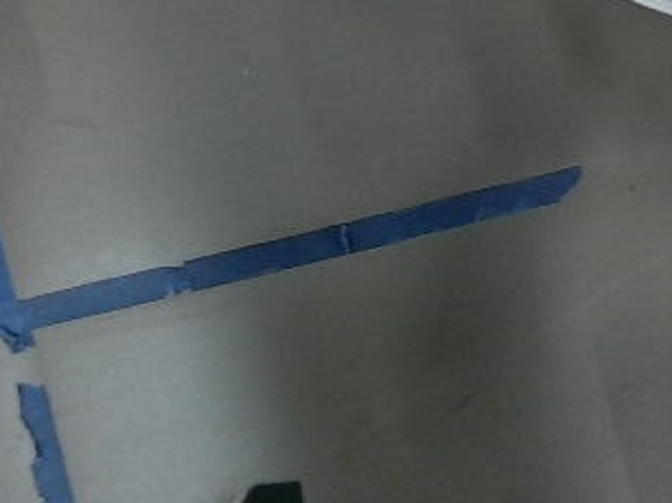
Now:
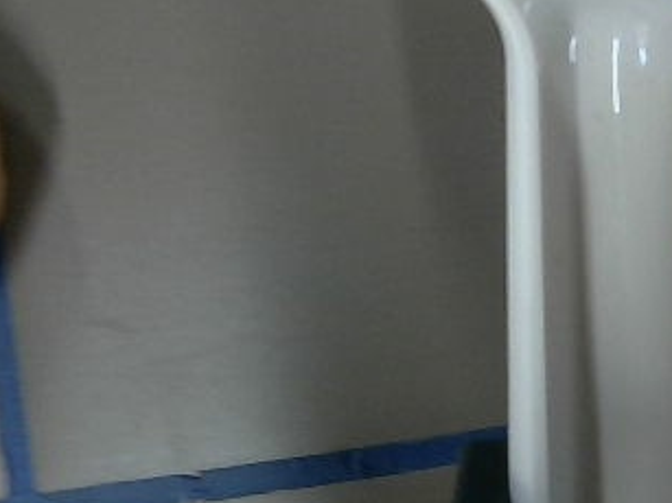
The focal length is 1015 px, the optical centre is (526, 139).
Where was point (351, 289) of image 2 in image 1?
[318, 65]
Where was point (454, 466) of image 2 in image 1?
[443, 233]
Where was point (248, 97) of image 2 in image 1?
out of view
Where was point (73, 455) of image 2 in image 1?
[51, 259]
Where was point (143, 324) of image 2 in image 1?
[106, 119]
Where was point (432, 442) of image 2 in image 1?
[418, 212]
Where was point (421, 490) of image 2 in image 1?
[412, 260]
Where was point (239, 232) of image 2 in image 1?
[195, 16]
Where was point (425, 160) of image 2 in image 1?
out of view
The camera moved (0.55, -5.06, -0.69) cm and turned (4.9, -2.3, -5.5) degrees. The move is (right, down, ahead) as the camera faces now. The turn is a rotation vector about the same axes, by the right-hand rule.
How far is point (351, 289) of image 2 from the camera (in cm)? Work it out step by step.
Same point in image 1: (318, 65)
Lens distortion: small
Corrected for the turn = (318, 65) rotated by (-4.9, 2.3, 5.5) degrees = (365, 135)
Parallax in y = 135 − 289 = -154 px
Pixels from centre = 135 − 139 = -4 px
Depth = (focal length × move down − pixels from centre × move ahead) ÷ parallax = (1015 × (-5.06) − (-4) × (-0.69)) ÷ (-154) = (-5135.9 − 2.76) ÷ (-154) = -5138.66 ÷ (-154) = 33.4 cm
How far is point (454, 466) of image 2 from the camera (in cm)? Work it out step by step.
Same point in image 1: (443, 233)
Lens distortion: small
Corrected for the turn = (443, 233) rotated by (-4.9, 2.3, 5.5) degrees = (470, 314)
Parallax in y = 314 − 466 = -152 px
Pixels from centre = 314 − 139 = 175 px
Depth = (focal length × move down − pixels from centre × move ahead) ÷ parallax = (1015 × (-5.06) − 175 × (-0.69)) ÷ (-152) = (-5135.9 − (-120.75)) ÷ (-152) = -5015.15 ÷ (-152) = 33.0 cm
